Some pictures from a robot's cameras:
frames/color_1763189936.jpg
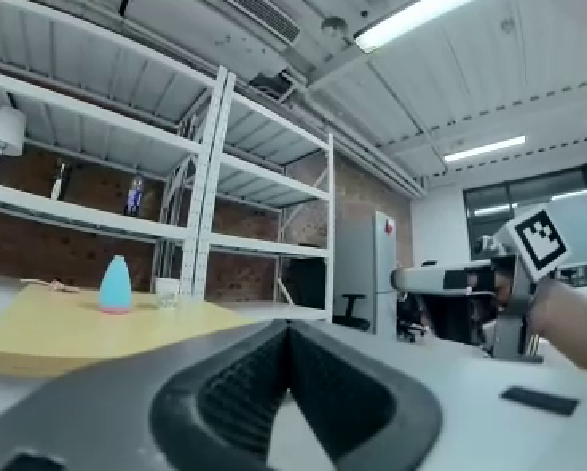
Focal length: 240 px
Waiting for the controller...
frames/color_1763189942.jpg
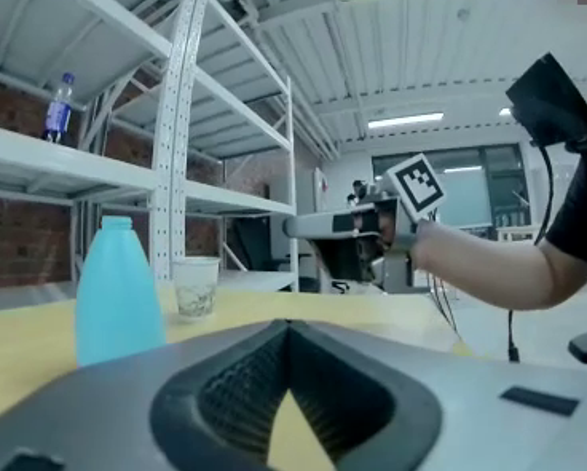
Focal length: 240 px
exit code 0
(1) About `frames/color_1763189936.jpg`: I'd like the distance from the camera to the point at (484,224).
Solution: about 3.90 m
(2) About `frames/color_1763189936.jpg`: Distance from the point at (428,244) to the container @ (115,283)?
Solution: about 5.09 m
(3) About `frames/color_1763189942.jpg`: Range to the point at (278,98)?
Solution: about 2.53 m
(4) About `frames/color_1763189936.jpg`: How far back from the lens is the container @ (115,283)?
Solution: about 0.52 m
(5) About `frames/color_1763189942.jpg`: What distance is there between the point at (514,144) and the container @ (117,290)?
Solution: about 6.38 m
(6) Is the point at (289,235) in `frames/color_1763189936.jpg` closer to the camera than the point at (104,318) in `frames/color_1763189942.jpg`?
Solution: nope
